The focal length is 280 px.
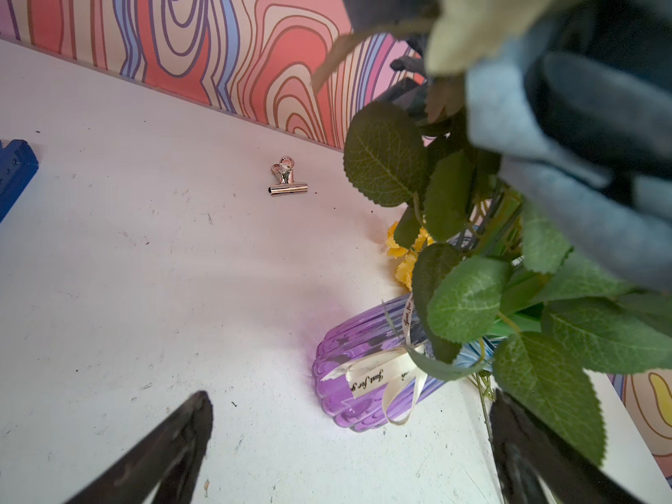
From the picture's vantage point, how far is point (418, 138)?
0.361 feet

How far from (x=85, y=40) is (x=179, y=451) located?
553mm

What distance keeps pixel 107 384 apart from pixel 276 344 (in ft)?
0.482

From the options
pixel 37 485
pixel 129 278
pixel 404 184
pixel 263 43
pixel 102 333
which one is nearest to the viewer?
pixel 404 184

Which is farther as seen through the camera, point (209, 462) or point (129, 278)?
point (129, 278)

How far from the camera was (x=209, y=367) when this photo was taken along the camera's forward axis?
0.284 meters

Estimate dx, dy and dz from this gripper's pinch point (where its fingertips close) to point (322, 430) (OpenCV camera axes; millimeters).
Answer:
(-17, 126, 203)

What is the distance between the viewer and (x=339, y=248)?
0.442m

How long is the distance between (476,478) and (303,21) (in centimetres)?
63.9

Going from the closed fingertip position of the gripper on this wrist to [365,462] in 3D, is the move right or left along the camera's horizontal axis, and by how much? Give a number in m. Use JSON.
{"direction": "right", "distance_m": 0.028}

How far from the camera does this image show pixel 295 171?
0.487m

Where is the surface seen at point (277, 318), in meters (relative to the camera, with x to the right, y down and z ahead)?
(-0.069, 0.073, 0.340)

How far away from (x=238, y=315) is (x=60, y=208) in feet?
0.674

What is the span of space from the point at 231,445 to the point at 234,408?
0.028 m

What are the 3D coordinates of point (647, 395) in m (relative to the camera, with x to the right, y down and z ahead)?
(0.668, 0.287, 0.580)

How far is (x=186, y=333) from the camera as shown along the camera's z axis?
29.1 cm

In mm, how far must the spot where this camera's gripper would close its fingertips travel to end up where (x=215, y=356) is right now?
237

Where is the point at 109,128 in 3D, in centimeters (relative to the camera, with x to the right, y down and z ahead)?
(-29.0, -14.9, 37.2)

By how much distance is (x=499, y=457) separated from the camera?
0.281 feet

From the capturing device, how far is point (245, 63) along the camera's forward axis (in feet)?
1.511

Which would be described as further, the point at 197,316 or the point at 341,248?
the point at 341,248

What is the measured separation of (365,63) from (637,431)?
2.774ft

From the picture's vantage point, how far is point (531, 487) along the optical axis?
7.4cm

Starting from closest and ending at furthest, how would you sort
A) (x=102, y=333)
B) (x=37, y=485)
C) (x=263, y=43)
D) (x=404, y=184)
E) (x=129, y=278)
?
(x=404, y=184) < (x=37, y=485) < (x=102, y=333) < (x=129, y=278) < (x=263, y=43)

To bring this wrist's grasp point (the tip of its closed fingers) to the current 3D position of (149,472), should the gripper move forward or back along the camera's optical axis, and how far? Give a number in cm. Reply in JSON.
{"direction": "back", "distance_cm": 2.5}

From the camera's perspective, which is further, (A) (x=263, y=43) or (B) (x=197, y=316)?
(A) (x=263, y=43)

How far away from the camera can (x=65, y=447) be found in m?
0.218
